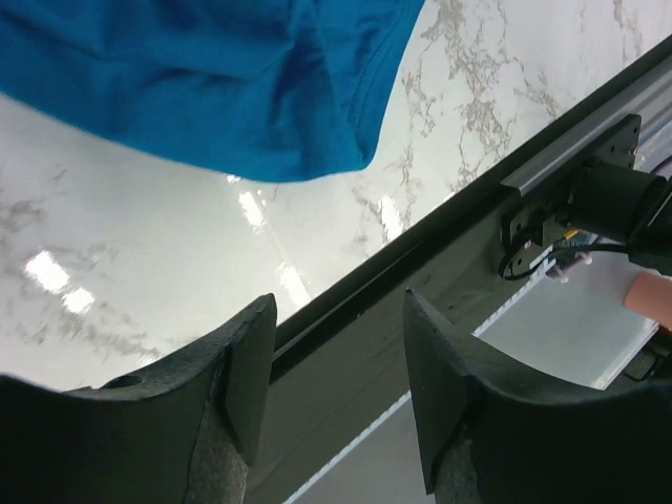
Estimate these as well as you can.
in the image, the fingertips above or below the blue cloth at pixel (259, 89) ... below
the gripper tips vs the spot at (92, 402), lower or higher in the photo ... higher
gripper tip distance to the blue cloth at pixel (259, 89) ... 104 mm
